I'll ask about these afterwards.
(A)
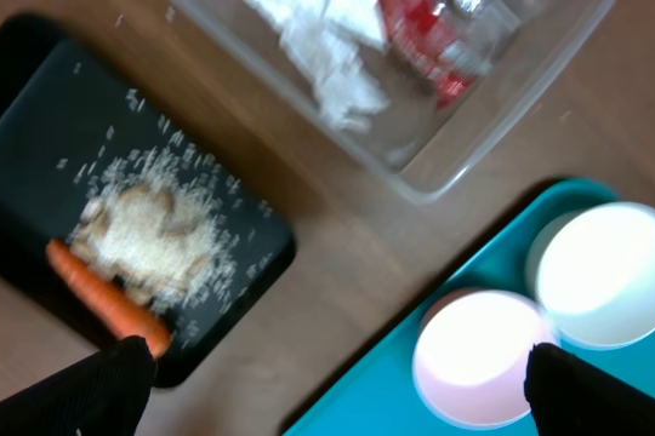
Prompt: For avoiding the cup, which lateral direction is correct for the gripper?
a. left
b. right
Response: a

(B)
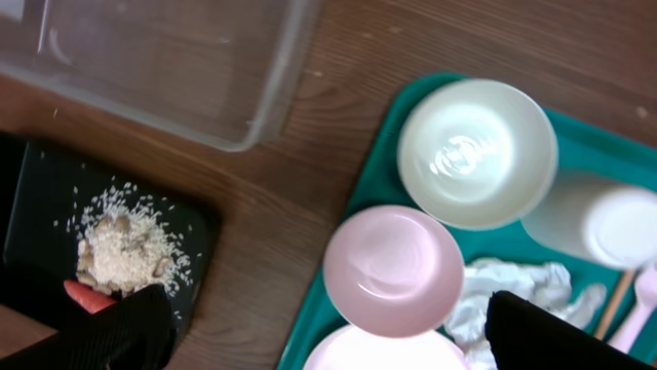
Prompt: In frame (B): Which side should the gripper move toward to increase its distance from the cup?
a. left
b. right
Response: a

